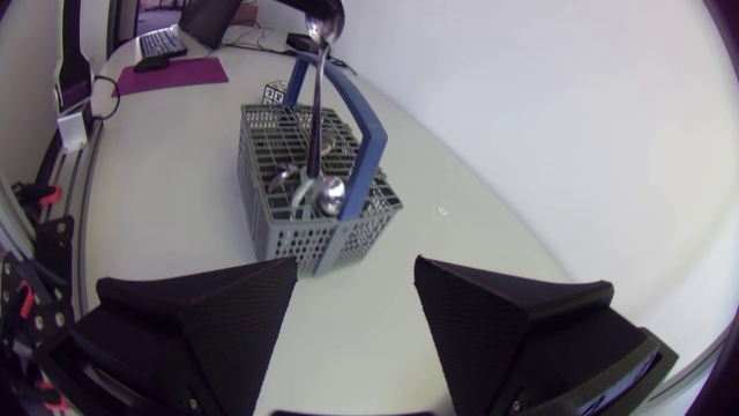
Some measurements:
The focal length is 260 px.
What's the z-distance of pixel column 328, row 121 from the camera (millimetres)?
About 367 mm.

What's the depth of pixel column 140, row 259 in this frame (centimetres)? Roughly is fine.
Roughly 23 cm.

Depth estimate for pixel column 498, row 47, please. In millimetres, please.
Looks like 578 mm.

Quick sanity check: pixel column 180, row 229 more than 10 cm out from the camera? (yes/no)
Yes

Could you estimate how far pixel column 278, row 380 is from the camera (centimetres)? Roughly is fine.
Close to 21 cm.

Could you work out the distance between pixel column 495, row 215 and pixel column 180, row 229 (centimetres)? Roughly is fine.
roughly 65 cm

